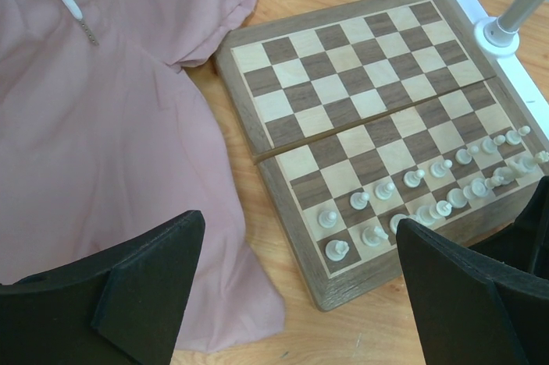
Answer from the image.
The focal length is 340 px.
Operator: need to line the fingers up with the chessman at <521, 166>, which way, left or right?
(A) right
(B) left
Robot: A
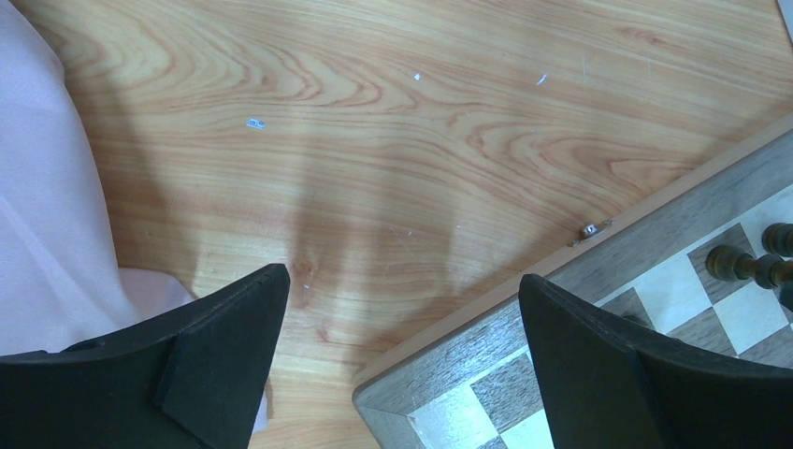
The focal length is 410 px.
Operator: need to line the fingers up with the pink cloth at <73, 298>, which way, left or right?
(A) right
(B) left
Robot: B
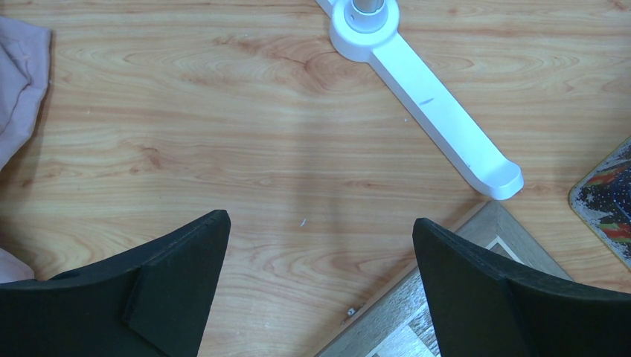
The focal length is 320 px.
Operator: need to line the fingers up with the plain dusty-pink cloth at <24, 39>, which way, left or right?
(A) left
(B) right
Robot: A
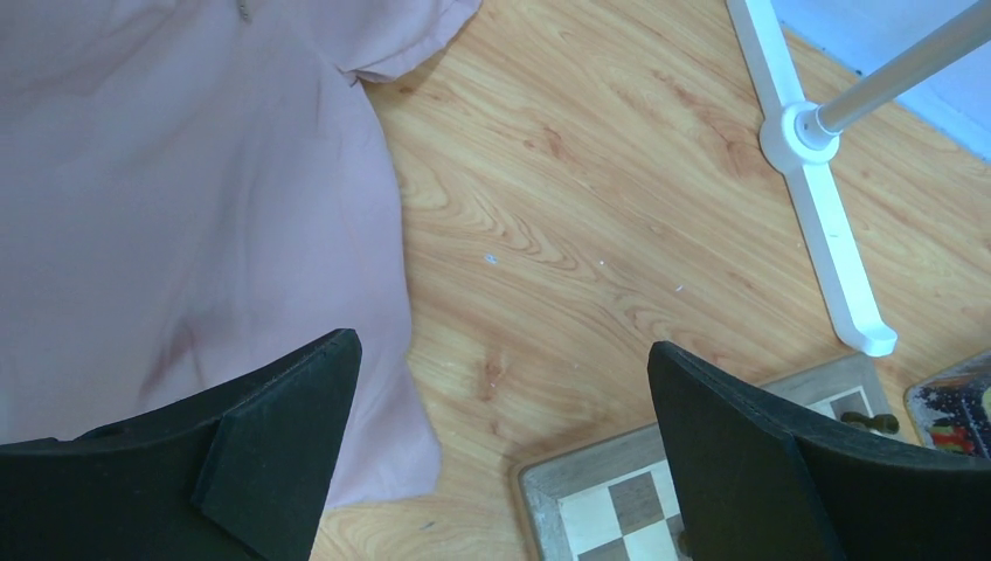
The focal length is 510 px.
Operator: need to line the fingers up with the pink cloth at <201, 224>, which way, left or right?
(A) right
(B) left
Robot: B
